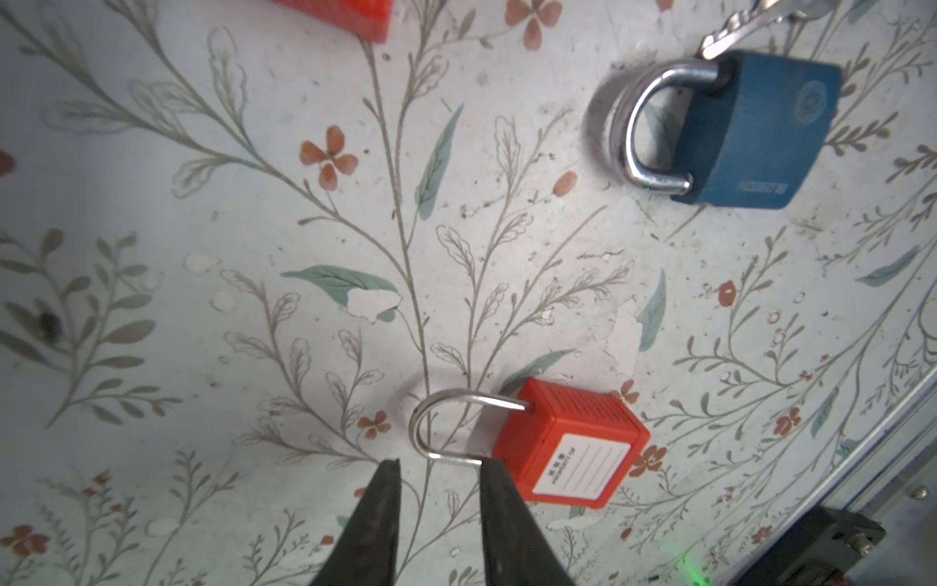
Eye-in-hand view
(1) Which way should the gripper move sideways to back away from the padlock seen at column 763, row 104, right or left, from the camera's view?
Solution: left
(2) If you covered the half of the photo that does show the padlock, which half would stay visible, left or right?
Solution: left
